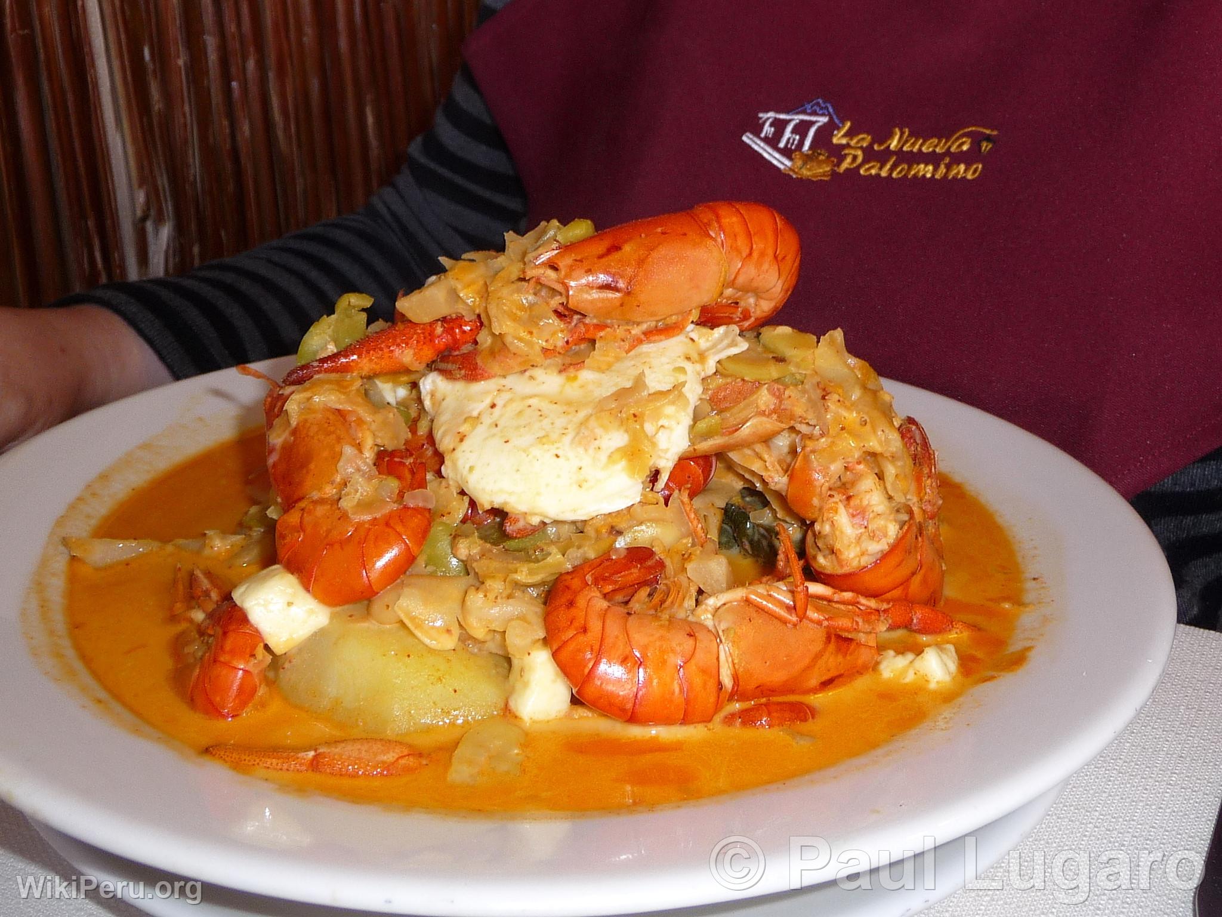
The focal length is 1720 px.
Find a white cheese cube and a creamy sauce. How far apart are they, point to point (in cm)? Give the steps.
White cheese cube: pixel (280, 608), depth ≈ 42.4 cm
Creamy sauce: pixel (551, 753), depth ≈ 39.9 cm
Difference across the image ≈ 7.5 cm
Depth difference = 42.4 - 39.9 = 2.5 cm
Total distance = √(difference across the image² + depth difference²) = √(7.5² + 2.5²) = 7.9 cm
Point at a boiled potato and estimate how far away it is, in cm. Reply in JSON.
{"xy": [390, 677], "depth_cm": 41.8}
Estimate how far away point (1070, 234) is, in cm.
60.7
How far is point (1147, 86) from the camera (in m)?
0.599
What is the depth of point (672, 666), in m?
0.409
